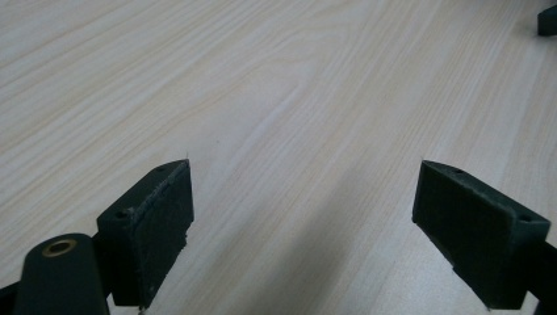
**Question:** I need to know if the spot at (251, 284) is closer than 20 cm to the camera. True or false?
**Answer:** True

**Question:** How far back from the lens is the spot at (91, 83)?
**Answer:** Measured from the camera, the spot at (91, 83) is 16 cm away.

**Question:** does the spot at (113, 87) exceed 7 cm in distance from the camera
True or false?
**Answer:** True

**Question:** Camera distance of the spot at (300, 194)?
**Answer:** From the viewpoint of this photo, the spot at (300, 194) is 14 cm away.

